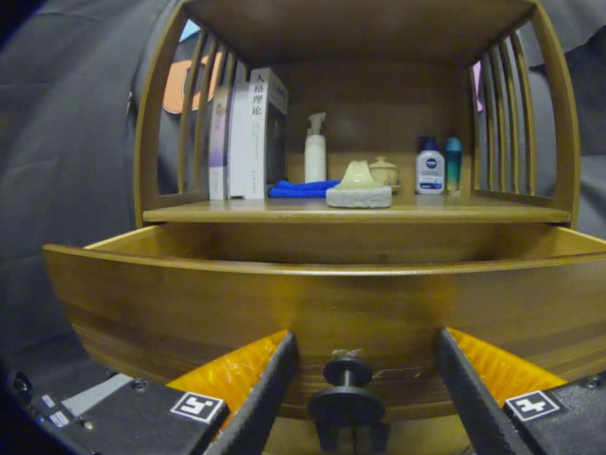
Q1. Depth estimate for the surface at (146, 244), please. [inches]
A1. 11.9 in

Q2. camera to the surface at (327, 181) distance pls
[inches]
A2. 19.0 in

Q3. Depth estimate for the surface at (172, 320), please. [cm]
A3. 16.5 cm

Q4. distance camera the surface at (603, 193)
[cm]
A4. 49.1 cm

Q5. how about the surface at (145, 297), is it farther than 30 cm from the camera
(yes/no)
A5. no

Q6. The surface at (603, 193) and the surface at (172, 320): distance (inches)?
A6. 41.9 in

